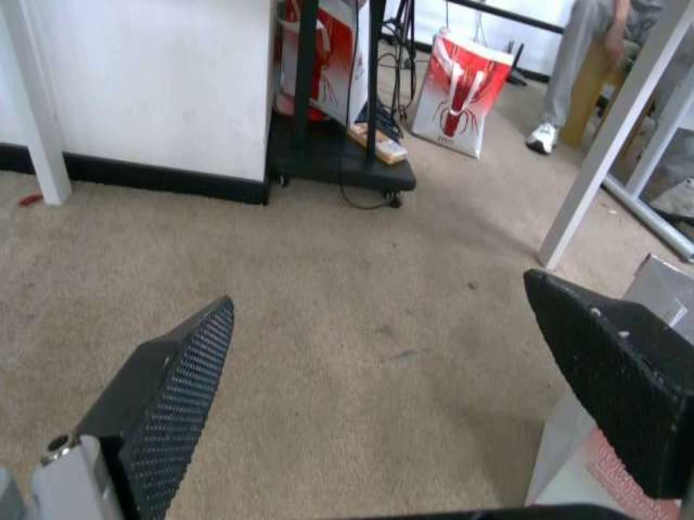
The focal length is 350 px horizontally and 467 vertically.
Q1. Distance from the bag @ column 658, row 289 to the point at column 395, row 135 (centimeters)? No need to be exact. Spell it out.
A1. Eighty-six centimetres.

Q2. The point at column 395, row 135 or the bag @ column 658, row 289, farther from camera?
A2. The point at column 395, row 135.

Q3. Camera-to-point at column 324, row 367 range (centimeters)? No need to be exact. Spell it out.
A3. Sixty-one centimetres.

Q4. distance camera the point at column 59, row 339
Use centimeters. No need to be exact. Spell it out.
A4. Fifty-four centimetres.

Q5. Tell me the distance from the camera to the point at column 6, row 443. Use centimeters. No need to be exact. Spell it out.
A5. Forty-four centimetres.

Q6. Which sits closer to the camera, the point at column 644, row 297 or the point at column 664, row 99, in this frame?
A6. The point at column 644, row 297.

